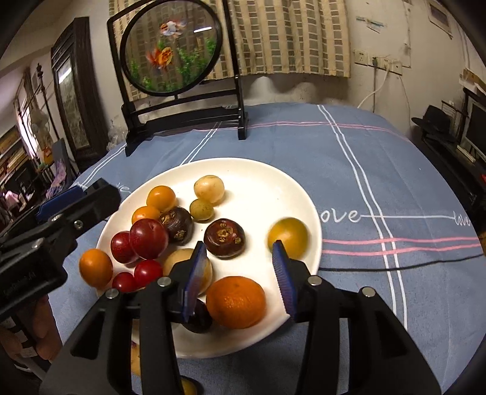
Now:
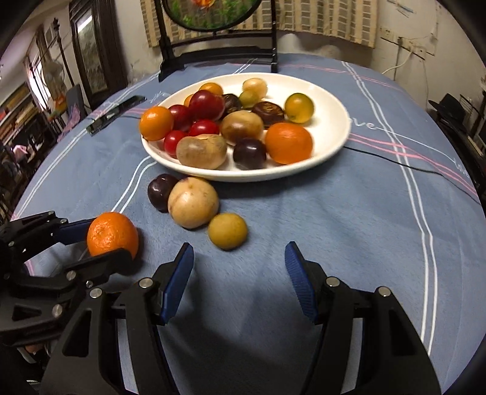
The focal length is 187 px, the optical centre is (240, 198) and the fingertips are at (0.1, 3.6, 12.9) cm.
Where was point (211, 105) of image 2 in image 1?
[150, 242]
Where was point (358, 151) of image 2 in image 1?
[336, 270]
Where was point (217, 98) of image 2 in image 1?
[155, 232]
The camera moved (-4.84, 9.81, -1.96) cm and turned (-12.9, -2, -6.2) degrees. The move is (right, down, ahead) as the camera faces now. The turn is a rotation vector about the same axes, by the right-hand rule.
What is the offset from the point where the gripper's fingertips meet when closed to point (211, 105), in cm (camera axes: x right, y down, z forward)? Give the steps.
Same point in image 1: (150, 242)
Lens distortion: too large to triangulate
Estimated depth: about 18.4 cm
Right of the camera: about -3.2 cm
Down from the camera: about -10.1 cm
From the fingertips = (right, down, depth) - fingertips = (-3.2, -10.1, 18.4) - (0.1, 3.6, 12.9) = (-3.3, -13.7, 5.5) cm
Between the fingers? no
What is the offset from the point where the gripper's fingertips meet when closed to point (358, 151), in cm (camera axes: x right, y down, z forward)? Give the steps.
Same point in image 1: (336, 270)
Lens distortion: too large to triangulate
Estimated depth: about 18.4 cm
Right of the camera: about 13.9 cm
Down from the camera: about -5.6 cm
From the fingertips = (right, down, depth) - fingertips = (13.9, -5.6, 18.4) - (0.1, 3.6, 12.9) = (13.8, -9.2, 5.5) cm
Between the fingers? no
